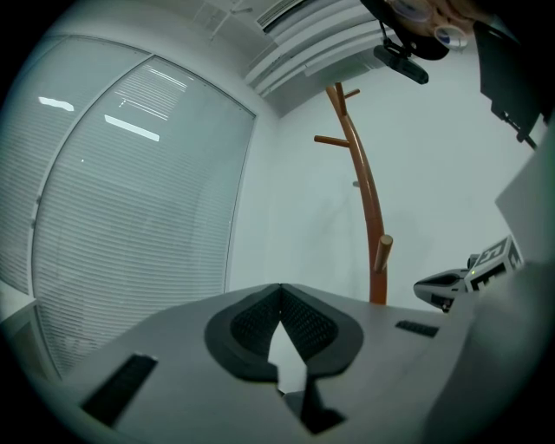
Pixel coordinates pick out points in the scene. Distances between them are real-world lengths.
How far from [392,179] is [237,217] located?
77.7 centimetres

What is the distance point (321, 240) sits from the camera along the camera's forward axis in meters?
0.620

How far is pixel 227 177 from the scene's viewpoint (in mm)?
650

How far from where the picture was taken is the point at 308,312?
0.234ft

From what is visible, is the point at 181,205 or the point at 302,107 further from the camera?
the point at 302,107

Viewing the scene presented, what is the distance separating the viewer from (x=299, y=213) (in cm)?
72.4

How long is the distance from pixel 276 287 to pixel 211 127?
81.0 cm

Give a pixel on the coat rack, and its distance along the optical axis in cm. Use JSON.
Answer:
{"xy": [370, 208], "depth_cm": 20.4}

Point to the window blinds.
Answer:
(130, 200)

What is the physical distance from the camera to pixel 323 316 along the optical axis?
0.061m

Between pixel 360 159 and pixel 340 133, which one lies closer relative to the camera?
pixel 360 159

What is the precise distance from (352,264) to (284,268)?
0.361m

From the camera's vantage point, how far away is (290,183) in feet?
2.651

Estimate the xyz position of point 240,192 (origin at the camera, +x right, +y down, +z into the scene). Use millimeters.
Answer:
(-207, -155, 705)

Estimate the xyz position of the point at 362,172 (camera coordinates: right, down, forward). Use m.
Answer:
(0.162, -0.093, 0.216)

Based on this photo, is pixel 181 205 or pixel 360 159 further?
pixel 181 205

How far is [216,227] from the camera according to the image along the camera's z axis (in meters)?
0.591

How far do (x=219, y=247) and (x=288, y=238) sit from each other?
368 mm

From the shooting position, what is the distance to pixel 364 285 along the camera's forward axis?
0.454 meters
